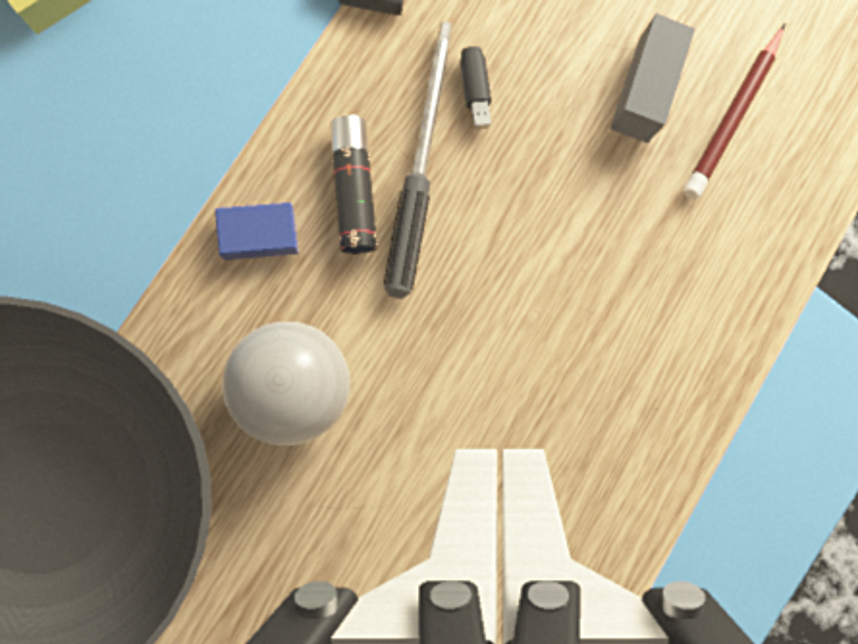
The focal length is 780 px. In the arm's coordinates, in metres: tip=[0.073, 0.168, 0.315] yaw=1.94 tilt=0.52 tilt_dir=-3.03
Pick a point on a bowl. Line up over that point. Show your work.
Bowl: at (89, 508)
Where the gripper would land: (420, 451)
Error right in the picture ≈ -0.154 m
Error up in the picture ≈ -0.026 m
Picture right, in the arm's axes = (cos(yaw), sin(yaw)) = (cos(1.94), sin(1.94)) = (-0.361, 0.933)
Picture up, in the arm's axes = (-sin(yaw), cos(yaw)) = (-0.933, -0.361)
Move = error right · picture right + error up · picture up = -0.154 · (-0.361, 0.933) + (-0.026) · (-0.933, -0.361) = (0.080, -0.134) m
Goal = tip + move = (0.073, 0.168) + (0.080, -0.134) = (0.153, 0.034) m
Distance to move = √(0.080² + (-0.134)²) = 0.156 m
Lined up before moving (within 0.02 m)? 0.156 ≥ 0.02, so no
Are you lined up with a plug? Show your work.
Plug: at (477, 85)
Where the gripper would land: (420, 451)
Error right in the picture ≈ 0.027 m
Error up in the picture ≈ 0.186 m
Picture right, in the arm's axes = (cos(yaw), sin(yaw)) = (cos(1.94), sin(1.94)) = (-0.361, 0.933)
Picture up, in the arm's axes = (-sin(yaw), cos(yaw)) = (-0.933, -0.361)
Move = error right · picture right + error up · picture up = 0.027 · (-0.361, 0.933) + 0.186 · (-0.933, -0.361) = (-0.183, -0.042) m
Goal = tip + move = (0.073, 0.168) + (-0.183, -0.042) = (-0.110, 0.126) m
Distance to move = √((-0.183)² + (-0.042)²) = 0.188 m
Lined up (within 0.02 m)? 0.188 ≥ 0.02, so no
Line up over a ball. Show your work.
Ball: at (286, 384)
Where the gripper would land: (420, 451)
Error right in the picture ≈ -0.059 m
Error up in the picture ≈ 0.029 m
Picture right, in the arm's axes = (cos(yaw), sin(yaw)) = (cos(1.94), sin(1.94)) = (-0.361, 0.933)
Picture up, in the arm's axes = (-sin(yaw), cos(yaw)) = (-0.933, -0.361)
Move = error right · picture right + error up · picture up = -0.059 · (-0.361, 0.933) + 0.029 · (-0.933, -0.361) = (-0.006, -0.066) m
Goal = tip + move = (0.073, 0.168) + (-0.006, -0.066) = (0.067, 0.102) m
Distance to move = √((-0.006)² + (-0.066)²) = 0.066 m
Lined up before moving (within 0.02 m)? 0.066 ≥ 0.02, so no
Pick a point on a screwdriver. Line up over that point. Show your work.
Screwdriver: at (417, 186)
Where the gripper would land: (420, 451)
Error right in the picture ≈ -0.004 m
Error up in the picture ≈ 0.131 m
Picture right, in the arm's axes = (cos(yaw), sin(yaw)) = (cos(1.94), sin(1.94)) = (-0.361, 0.933)
Picture up, in the arm's axes = (-sin(yaw), cos(yaw)) = (-0.933, -0.361)
Move = error right · picture right + error up · picture up = -0.004 · (-0.361, 0.933) + 0.131 · (-0.933, -0.361) = (-0.121, -0.051) m
Goal = tip + move = (0.073, 0.168) + (-0.121, -0.051) = (-0.048, 0.117) m
Distance to move = √((-0.121)² + (-0.051)²) = 0.131 m
Lined up before moving (within 0.02 m)? 0.131 ≥ 0.02, so no
